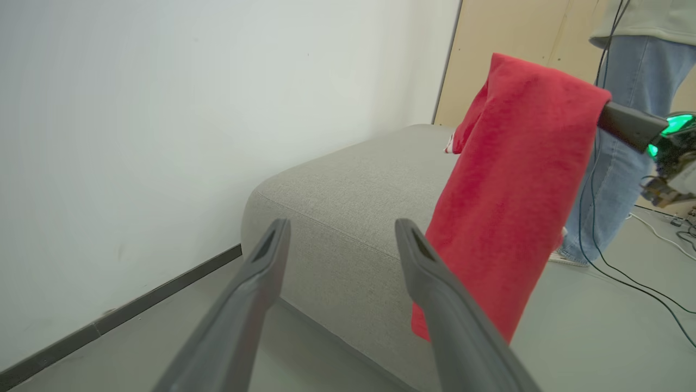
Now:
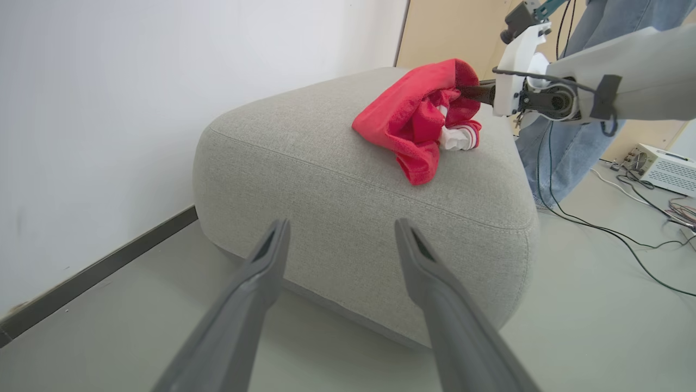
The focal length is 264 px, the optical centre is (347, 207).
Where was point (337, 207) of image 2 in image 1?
[339, 259]
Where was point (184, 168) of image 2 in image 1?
[238, 213]
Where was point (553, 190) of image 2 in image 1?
[584, 247]
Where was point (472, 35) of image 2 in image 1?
hidden
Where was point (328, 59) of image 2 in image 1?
[365, 120]
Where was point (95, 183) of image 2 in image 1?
[173, 224]
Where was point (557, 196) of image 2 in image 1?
[589, 254]
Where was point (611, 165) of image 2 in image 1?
[672, 220]
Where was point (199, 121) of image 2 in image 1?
[252, 177]
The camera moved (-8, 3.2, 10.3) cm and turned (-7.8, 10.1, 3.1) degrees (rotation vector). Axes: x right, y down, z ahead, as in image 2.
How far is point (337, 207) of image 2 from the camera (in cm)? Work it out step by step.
Same point in image 1: (339, 259)
Lens distortion: small
With the camera's turn undone = (339, 259) rotated by (7.8, -10.1, -3.1) degrees = (294, 225)
Disparity in x = 294 - 337 = -43 px
Pixels from centre = 294 - 347 = -53 px
Depth = (focal length · move right - pixels from centre · move ahead) / disparity = (264 · (-8) - (-53) · 10.3) / (-43) = (-2112 - (-545.9)) / (-43) = -1566.1 / (-43) = 36.4 cm
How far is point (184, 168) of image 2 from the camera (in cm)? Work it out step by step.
Same point in image 1: (238, 213)
Lens distortion: small
With the camera's turn undone = (238, 213) rotated by (7.8, -10.1, -3.1) degrees = (177, 184)
Disparity in y = 184 - 168 = 16 px
Pixels from centre = 184 - 207 = -23 px
Depth = (focal length · move down - pixels from centre · move ahead) / disparity = (264 · 3.2 - (-23) · 10.3) / 16 = (844.8 - (-236.9)) / 16 = 1081.7 / 16 = 67.6 cm
